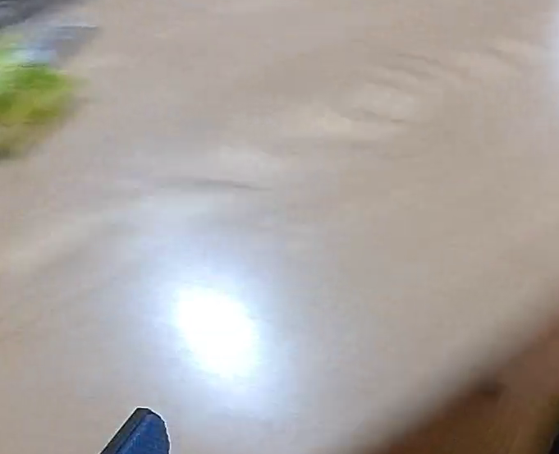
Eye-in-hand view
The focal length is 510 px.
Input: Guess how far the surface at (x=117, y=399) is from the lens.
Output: 18cm.
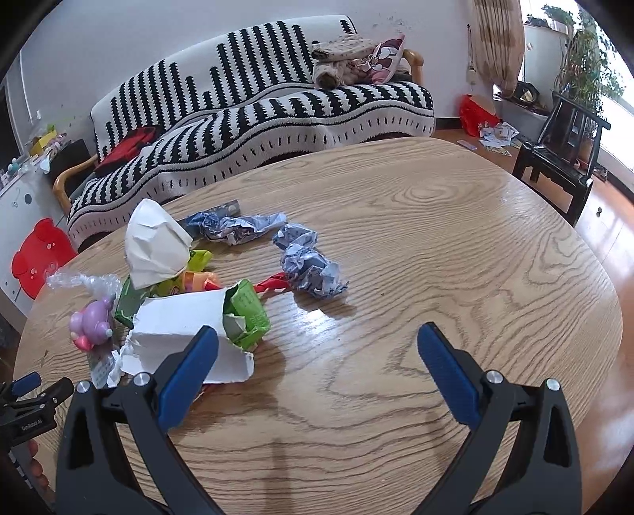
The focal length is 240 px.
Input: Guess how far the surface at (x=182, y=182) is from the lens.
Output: 70cm.
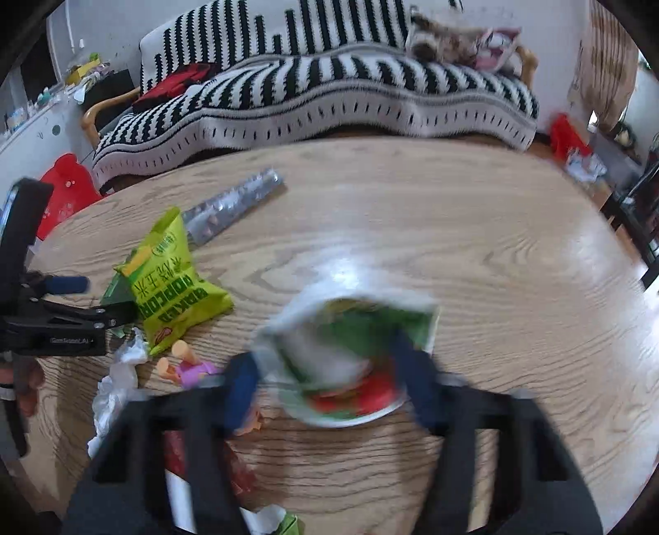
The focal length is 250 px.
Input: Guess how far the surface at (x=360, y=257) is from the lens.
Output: 19cm.
